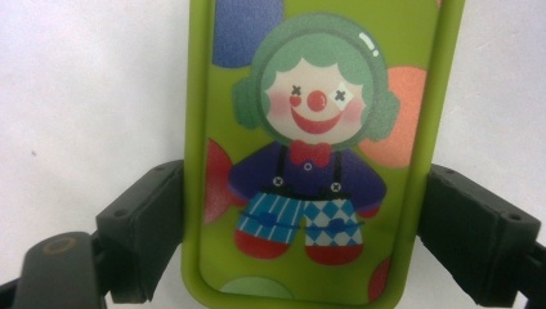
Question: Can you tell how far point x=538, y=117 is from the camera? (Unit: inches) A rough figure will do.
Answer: Maybe 4 in.

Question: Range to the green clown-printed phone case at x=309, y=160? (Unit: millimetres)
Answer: It's roughly 78 mm from the lens.

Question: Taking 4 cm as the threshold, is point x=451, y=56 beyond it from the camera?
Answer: yes

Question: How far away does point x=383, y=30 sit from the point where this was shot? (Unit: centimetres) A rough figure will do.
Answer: It's roughly 7 cm from the lens.

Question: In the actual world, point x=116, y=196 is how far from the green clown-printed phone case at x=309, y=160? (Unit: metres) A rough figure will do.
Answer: Just about 0.07 m.

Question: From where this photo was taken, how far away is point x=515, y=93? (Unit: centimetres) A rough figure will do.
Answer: I'd estimate 10 cm.

